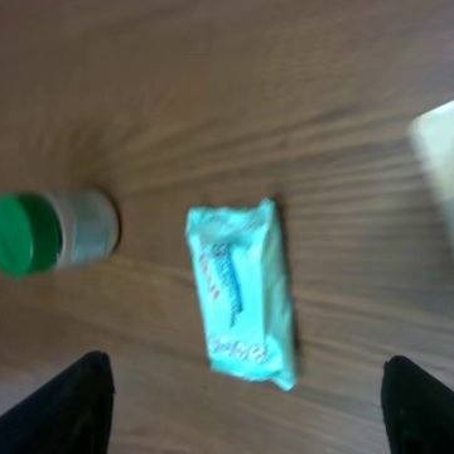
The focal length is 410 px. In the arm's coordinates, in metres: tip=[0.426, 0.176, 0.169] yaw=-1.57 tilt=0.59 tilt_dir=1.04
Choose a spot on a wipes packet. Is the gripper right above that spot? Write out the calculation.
Wipes packet: at (233, 235)
Spot straight below the gripper: (404, 248)
Gap right in the picture ≈ -0.107 m
Gap up in the picture ≈ 0.002 m
Picture right, in the arm's axes = (cos(yaw), sin(yaw)) = (cos(-1.57), sin(-1.57)) = (0.001, -1.000)
Picture up, in the arm's axes = (-sin(yaw), cos(yaw)) = (1.000, 0.001)
Move = gap right × picture right + gap up × picture up = -0.107 × (0.001, -1.000) + 0.002 × (1.000, 0.001) = (0.002, 0.107) m
New position = tip + move = (0.426, 0.176) + (0.002, 0.107) = (0.428, 0.283) m
Distance to move = √(0.002² + 0.107²) = 0.107 m
Lined up (within 0.02 m)? 0.107 ≥ 0.02, so no
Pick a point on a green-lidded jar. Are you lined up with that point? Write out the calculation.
Green-lidded jar: at (52, 231)
Spot straight below the gripper: (404, 248)
Gap right in the picture ≈ -0.247 m
Gap up in the picture ≈ -0.001 m
Picture right, in the arm's axes = (cos(yaw), sin(yaw)) = (cos(-1.57), sin(-1.57)) = (0.001, -1.000)
Picture up, in the arm's axes = (-sin(yaw), cos(yaw)) = (1.000, 0.001)
Move = gap right × picture right + gap up × picture up = -0.247 × (0.001, -1.000) + (-0.001) × (1.000, 0.001) = (-0.001, 0.247) m
New position = tip + move = (0.426, 0.176) + (-0.001, 0.247) = (0.425, 0.423) m
Distance to move = √((-0.001)² + 0.247²) = 0.247 m
Lined up (within 0.02 m)? 0.247 ≥ 0.02, so no
